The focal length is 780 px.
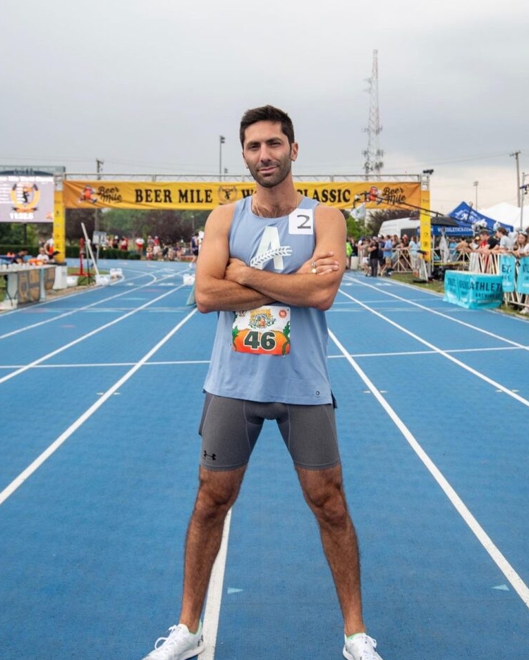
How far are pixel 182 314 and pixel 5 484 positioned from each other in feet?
40.6

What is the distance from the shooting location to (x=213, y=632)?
3166 millimetres

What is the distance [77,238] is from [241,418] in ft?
251

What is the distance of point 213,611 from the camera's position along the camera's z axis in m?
3.35

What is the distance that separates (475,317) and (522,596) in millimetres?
13602

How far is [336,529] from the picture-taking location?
2.87 m

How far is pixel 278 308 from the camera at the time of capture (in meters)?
2.82

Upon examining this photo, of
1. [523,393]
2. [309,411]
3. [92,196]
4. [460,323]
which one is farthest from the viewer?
[92,196]

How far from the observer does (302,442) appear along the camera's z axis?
2821 mm

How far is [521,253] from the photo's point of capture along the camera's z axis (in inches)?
662

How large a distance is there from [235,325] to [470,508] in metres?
2.45

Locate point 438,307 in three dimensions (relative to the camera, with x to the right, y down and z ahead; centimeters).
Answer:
(425, -55, 1904)

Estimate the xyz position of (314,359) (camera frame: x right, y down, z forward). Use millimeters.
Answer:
(186, 109, 2869)

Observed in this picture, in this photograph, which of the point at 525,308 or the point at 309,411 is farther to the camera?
the point at 525,308

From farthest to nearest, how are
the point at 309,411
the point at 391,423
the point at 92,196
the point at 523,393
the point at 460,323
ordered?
the point at 92,196 > the point at 460,323 > the point at 523,393 > the point at 391,423 > the point at 309,411

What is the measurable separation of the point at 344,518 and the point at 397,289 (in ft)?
75.6

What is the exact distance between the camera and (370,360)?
10665mm

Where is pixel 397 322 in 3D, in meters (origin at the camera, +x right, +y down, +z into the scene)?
(2.66, -0.14, 15.55)

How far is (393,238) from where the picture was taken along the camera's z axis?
39.0 m

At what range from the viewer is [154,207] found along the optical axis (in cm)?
2653

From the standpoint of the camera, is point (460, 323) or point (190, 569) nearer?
point (190, 569)

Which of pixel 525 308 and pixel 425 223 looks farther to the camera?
pixel 425 223

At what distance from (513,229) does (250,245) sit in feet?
102
